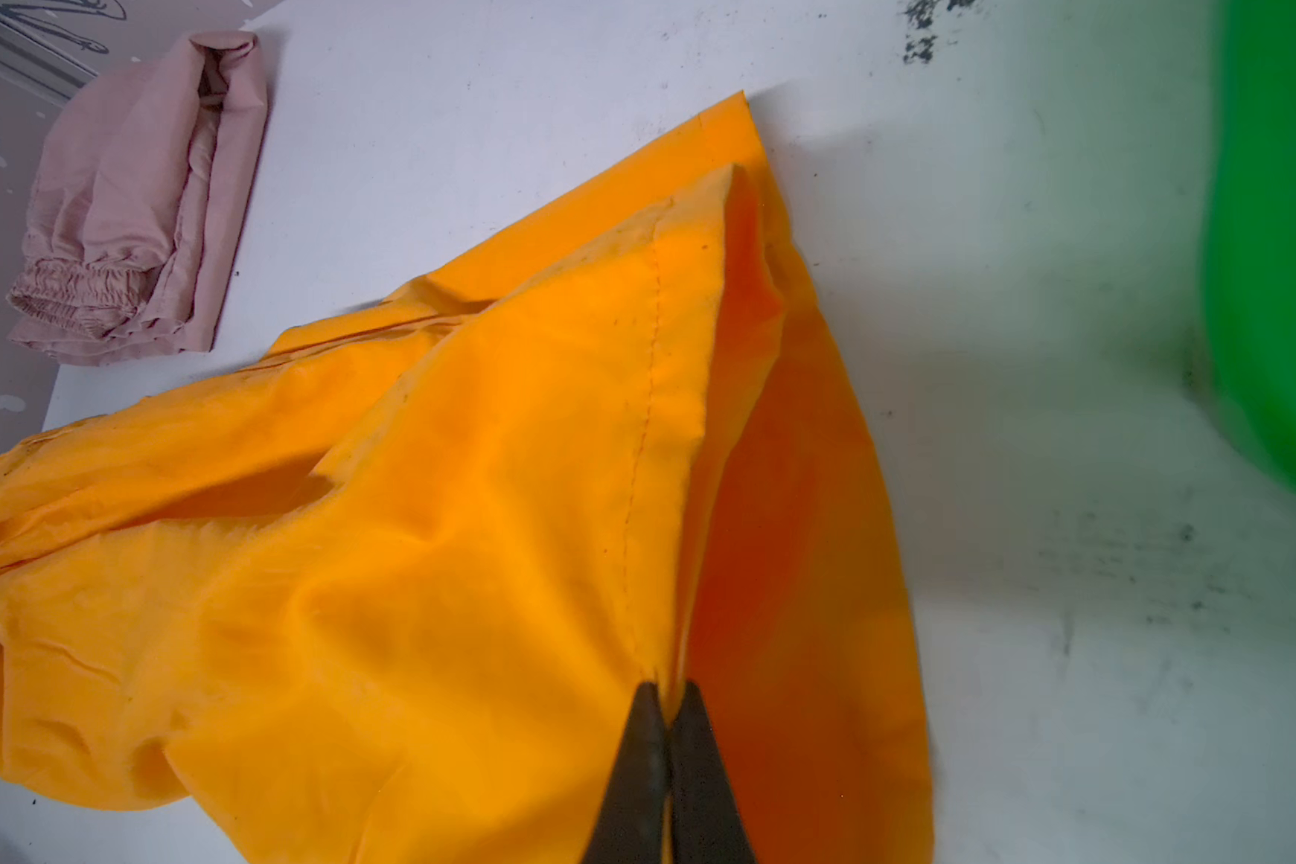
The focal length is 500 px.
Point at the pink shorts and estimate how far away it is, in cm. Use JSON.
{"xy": [134, 206], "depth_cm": 40.7}
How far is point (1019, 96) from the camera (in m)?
0.181
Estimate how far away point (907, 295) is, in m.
0.185
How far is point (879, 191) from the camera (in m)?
0.196
